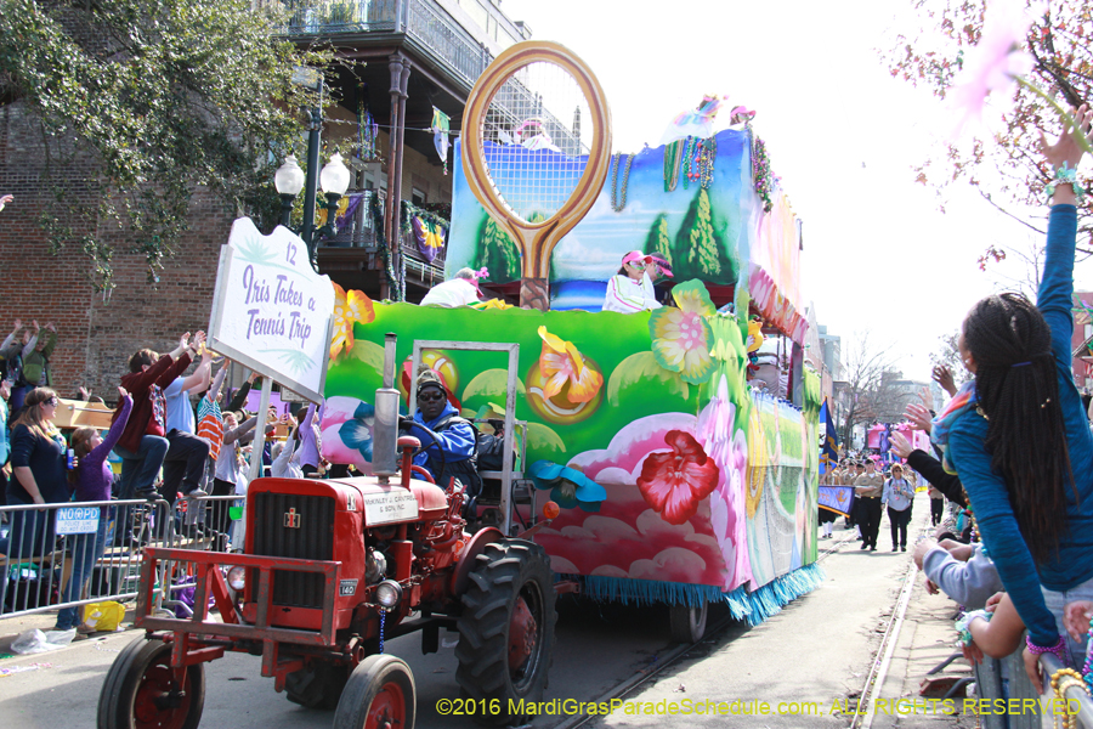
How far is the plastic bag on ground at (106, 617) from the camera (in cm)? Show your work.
Endpoints: (84, 615), (124, 615)
Real span ~ 32.5 cm
Span in the image = 124 - 84 = 40 px
Focal length ~ 860 px
Distance from the camera = focal length * real span / span in the image = 860 * 32.5 / 40 = 698.8 cm
